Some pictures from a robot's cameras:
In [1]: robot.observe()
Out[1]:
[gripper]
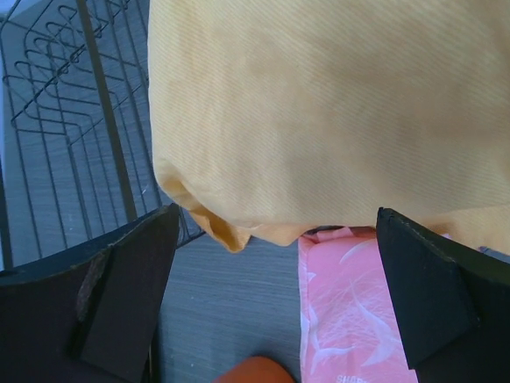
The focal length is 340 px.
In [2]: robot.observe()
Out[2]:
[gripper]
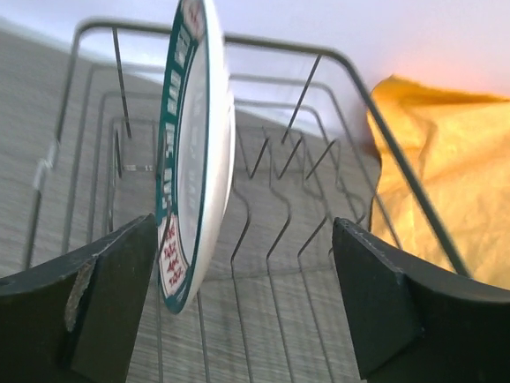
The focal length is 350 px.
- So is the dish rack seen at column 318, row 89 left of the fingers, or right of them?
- Right, as far as I can tell.
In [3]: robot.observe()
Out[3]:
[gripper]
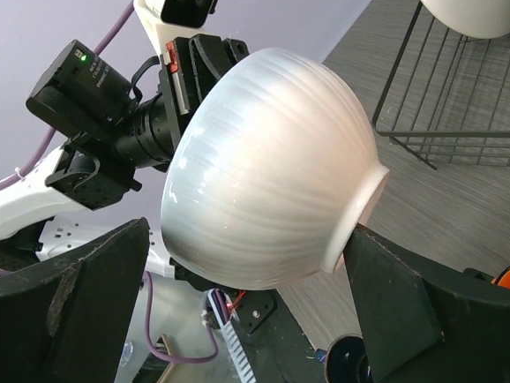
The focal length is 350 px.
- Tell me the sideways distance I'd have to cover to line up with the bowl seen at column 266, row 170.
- About 0.9 cm to the right.
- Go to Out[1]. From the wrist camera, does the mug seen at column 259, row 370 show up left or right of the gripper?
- The mug seen at column 259, row 370? left.
